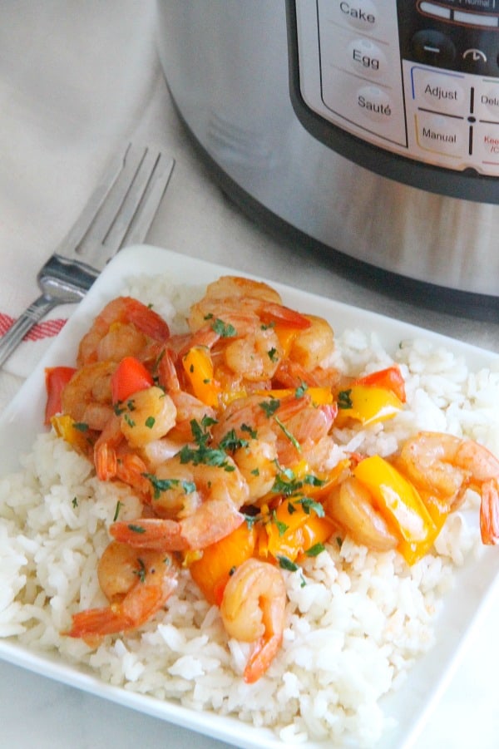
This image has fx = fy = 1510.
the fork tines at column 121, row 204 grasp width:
0.027 m.
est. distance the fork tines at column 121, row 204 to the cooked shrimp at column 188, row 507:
0.200 m.
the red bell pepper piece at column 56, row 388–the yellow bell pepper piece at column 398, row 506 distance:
0.136 m.
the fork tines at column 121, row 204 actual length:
0.057 m.
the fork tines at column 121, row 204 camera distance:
0.650 m.
